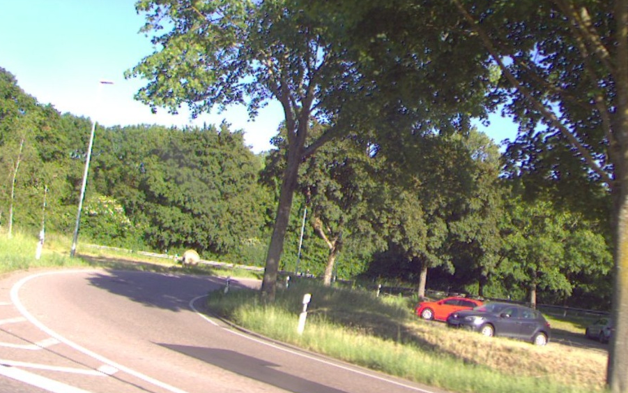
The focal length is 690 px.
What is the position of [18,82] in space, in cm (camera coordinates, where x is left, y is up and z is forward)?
(3023, 1115, 7318)

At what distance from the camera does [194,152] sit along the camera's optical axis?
74.8 meters

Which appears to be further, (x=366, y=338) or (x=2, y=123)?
(x=2, y=123)

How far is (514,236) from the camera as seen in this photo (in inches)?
2097

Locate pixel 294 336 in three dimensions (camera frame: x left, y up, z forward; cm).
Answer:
(44, -314, 1580)

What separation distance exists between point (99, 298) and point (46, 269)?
8214 mm

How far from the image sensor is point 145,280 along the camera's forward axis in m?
32.0

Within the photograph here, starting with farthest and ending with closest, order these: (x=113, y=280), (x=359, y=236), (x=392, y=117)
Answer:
(x=359, y=236)
(x=113, y=280)
(x=392, y=117)

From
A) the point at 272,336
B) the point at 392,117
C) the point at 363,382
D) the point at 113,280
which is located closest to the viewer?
the point at 363,382

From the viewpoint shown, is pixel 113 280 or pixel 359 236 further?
pixel 359 236

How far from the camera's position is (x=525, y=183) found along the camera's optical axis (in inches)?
638

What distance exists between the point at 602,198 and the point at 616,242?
4830 millimetres

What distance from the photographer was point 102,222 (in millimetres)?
72626

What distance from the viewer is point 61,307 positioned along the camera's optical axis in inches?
572

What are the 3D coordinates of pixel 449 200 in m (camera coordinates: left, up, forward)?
(-4.37, -0.14, 22.01)

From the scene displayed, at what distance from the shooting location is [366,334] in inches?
708

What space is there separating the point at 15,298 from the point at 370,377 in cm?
779

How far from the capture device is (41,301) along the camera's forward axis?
1509 cm

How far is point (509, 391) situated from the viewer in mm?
10599

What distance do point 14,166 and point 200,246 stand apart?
31034mm

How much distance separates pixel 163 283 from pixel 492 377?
24137mm

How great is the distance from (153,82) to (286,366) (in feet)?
43.5

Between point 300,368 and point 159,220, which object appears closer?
point 300,368
